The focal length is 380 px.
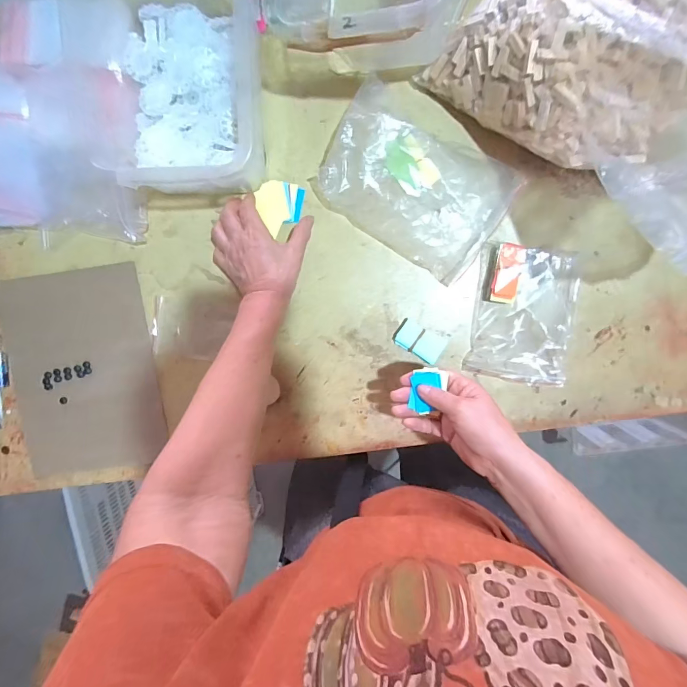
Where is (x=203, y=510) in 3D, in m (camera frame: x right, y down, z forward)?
(-0.105, 0.125, 0.286)

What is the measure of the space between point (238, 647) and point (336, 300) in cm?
38.0

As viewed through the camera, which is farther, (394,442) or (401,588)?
(394,442)

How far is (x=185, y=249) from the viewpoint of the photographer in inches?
20.26

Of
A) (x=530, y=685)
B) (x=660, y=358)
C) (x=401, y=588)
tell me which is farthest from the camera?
(x=660, y=358)

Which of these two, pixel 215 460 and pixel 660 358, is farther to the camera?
pixel 660 358

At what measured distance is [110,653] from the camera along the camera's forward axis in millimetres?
192

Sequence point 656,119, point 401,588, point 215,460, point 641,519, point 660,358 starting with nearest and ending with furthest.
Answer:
point 401,588, point 215,460, point 656,119, point 660,358, point 641,519

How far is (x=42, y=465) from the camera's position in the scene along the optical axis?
55.6 centimetres

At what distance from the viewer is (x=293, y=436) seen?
53.4 cm

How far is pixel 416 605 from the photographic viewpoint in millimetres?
242

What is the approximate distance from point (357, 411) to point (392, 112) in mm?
386

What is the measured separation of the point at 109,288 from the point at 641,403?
0.735 m

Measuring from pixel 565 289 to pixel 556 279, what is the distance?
17mm

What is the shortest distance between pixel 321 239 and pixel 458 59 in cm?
24.8

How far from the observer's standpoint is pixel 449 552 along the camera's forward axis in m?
0.294

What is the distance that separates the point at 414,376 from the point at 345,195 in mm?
244

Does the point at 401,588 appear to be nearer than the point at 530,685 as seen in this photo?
No

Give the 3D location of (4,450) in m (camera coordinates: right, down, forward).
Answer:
(-0.494, 0.156, 0.557)

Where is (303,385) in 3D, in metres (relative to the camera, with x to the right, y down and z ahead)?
(-0.055, 0.057, 0.523)

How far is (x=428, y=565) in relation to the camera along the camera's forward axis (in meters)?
0.277

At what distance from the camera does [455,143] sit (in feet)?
1.553

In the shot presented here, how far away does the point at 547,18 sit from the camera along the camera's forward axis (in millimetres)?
351
